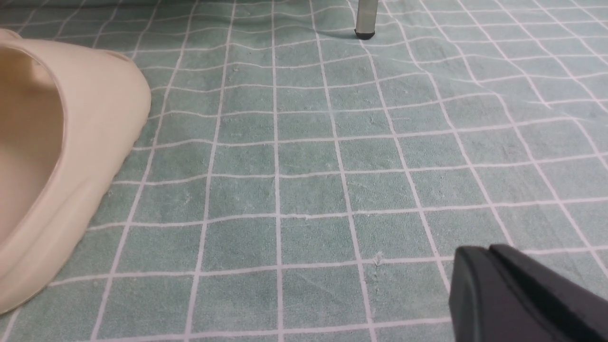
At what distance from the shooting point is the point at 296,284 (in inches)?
9.92

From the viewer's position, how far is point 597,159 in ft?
1.051

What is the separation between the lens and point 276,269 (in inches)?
10.20

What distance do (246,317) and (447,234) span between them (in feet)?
0.447

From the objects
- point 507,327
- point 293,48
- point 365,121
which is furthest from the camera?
point 293,48

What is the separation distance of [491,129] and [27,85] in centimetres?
36.8

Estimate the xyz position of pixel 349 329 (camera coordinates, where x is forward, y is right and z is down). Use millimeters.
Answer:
(233, 24, 83)

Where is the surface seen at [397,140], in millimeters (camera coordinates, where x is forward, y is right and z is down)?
(344, 74, -27)

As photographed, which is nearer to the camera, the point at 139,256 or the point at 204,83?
the point at 139,256

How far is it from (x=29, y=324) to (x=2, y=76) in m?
0.183

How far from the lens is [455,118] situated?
1.189 feet

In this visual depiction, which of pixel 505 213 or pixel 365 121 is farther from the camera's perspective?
pixel 365 121

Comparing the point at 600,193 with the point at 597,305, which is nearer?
the point at 597,305

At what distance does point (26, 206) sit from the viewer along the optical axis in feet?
0.950

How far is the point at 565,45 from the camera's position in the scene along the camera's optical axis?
452 mm

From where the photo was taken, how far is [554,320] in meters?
0.083

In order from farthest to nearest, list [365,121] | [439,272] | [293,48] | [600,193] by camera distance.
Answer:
[293,48] → [365,121] → [600,193] → [439,272]

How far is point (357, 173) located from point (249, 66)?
18.0 centimetres

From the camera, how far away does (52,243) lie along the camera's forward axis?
0.251 m

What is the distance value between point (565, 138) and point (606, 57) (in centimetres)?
16.5

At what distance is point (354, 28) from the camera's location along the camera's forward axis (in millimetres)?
487

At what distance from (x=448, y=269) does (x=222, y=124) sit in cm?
21.0

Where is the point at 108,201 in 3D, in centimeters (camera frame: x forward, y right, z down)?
(29.9, -13.5, 1.8)
